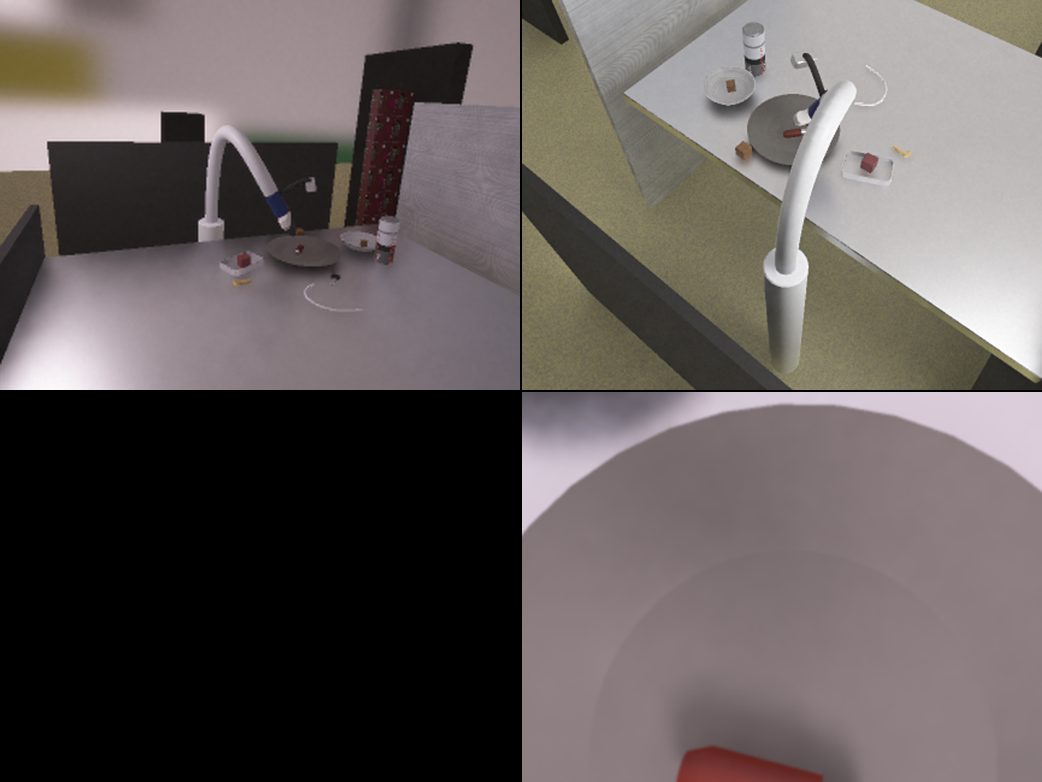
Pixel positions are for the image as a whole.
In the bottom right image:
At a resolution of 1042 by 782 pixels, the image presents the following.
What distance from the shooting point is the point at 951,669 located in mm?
197

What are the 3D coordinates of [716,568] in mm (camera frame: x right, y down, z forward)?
(-22, -6, 211)

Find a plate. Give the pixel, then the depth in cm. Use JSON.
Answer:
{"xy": [804, 653], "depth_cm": 20.2}

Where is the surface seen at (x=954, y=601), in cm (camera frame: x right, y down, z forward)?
(5.4, 0.4, 19.9)

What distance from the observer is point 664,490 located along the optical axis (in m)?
0.21

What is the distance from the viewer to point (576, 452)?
0.23 meters

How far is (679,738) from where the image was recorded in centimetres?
20.0

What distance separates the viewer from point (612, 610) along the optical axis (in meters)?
0.21

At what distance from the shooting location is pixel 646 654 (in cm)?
20.7

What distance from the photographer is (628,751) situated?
20.0cm

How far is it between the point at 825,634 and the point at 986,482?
0.226 ft

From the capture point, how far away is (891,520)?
204 millimetres

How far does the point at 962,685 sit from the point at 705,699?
0.262ft
